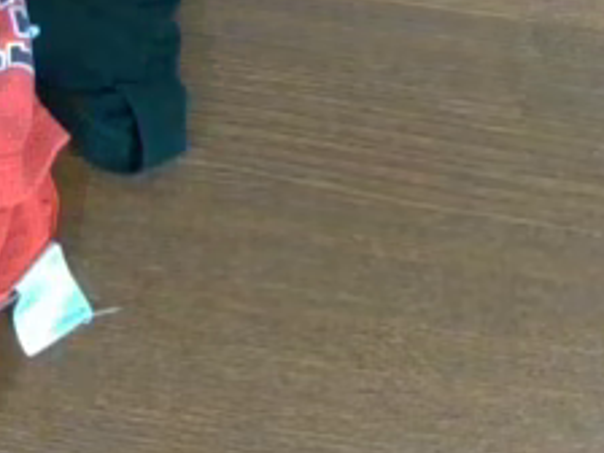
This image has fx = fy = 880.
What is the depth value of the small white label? around 37.1 cm
